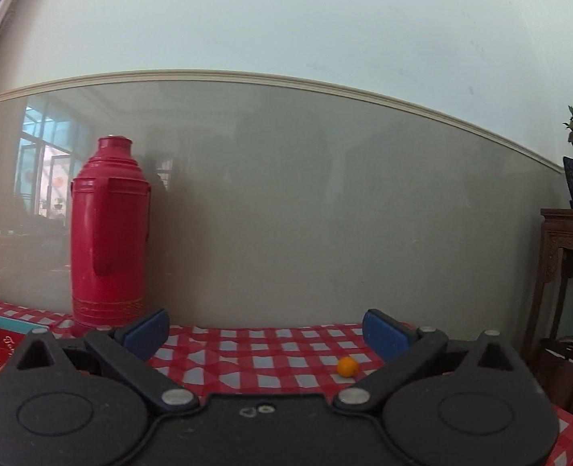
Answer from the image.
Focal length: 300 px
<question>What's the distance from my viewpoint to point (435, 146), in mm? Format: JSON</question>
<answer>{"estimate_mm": 697}</answer>
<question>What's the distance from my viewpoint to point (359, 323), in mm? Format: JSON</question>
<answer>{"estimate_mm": 660}</answer>
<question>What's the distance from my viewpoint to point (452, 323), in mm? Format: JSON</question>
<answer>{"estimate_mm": 723}</answer>
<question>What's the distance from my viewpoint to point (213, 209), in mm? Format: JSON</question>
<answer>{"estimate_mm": 592}</answer>
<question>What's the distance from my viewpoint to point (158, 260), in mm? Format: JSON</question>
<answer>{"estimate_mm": 571}</answer>
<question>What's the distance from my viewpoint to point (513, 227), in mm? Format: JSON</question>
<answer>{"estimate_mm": 772}</answer>
